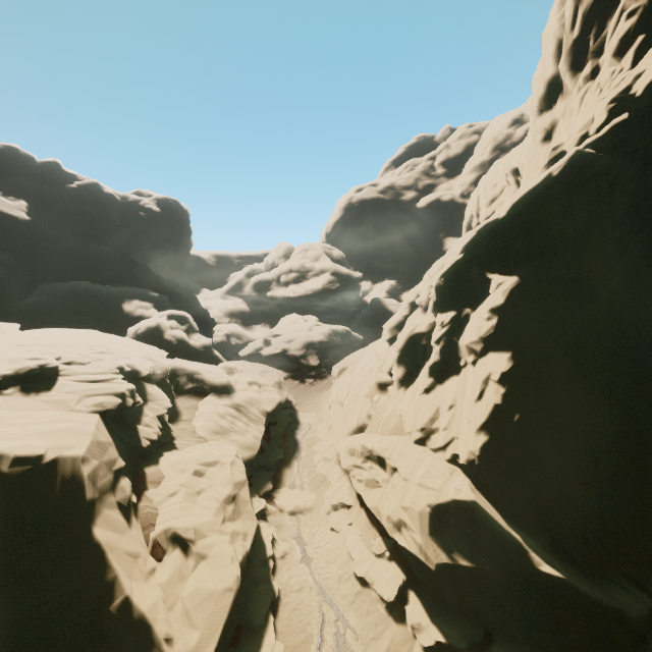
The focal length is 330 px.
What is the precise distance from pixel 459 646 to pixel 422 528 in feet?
13.3

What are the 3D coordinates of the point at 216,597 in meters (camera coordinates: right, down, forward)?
(-4.03, 9.99, 11.99)

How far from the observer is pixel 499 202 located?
35500 mm

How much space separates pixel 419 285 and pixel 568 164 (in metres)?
10.6

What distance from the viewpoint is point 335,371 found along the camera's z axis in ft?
118

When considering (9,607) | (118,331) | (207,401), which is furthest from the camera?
(118,331)

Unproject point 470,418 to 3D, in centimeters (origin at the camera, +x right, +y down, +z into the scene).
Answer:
(658, 421, 1488)

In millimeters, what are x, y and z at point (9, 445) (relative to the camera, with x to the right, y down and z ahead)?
(-10931, 4137, 11266)

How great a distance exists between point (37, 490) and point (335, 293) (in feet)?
220

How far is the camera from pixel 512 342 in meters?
13.7

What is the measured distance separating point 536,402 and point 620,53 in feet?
64.5

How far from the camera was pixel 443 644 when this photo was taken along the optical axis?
505 inches

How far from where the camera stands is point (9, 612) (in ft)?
30.1

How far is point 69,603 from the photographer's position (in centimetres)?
991

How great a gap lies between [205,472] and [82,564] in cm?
717

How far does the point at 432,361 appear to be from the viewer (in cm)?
1914

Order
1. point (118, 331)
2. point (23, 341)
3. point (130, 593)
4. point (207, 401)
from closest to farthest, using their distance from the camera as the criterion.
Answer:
point (130, 593), point (23, 341), point (207, 401), point (118, 331)

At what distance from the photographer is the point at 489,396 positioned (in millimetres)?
14148

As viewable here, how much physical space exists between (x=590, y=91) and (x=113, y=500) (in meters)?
33.2

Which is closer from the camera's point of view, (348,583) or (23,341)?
(348,583)

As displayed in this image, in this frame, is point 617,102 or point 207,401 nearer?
point 617,102

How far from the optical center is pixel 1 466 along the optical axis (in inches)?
420

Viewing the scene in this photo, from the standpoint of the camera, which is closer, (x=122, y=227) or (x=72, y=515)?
(x=72, y=515)
